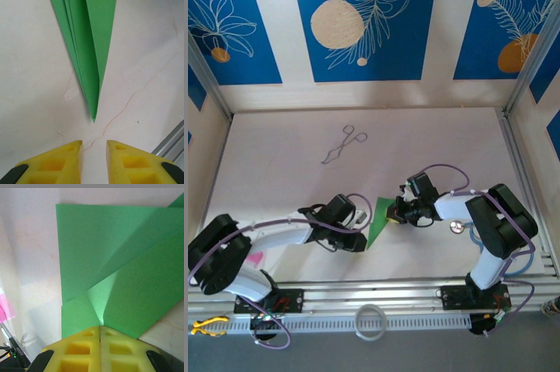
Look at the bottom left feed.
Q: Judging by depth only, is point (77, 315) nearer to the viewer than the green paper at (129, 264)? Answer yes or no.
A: No.
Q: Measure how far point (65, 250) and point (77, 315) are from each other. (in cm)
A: 4.7 cm.
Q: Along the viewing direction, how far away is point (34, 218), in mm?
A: 118 mm.
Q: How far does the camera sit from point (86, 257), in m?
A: 0.084 m.
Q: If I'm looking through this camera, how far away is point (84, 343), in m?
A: 0.071 m.
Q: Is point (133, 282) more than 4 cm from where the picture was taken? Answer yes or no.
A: Yes.
